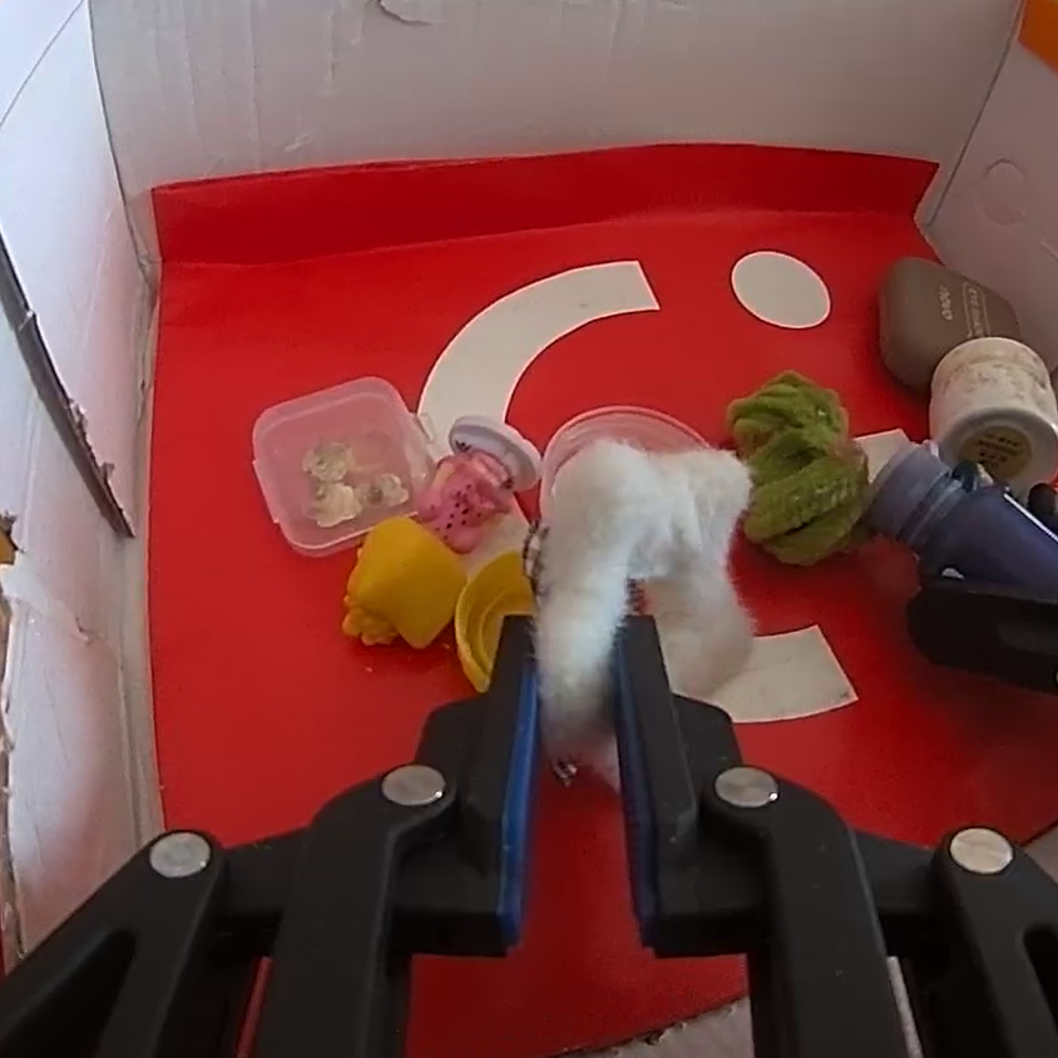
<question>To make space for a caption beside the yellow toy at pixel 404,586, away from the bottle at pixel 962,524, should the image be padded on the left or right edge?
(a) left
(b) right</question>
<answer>a</answer>
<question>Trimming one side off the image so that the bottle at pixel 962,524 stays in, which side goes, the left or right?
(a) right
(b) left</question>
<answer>b</answer>
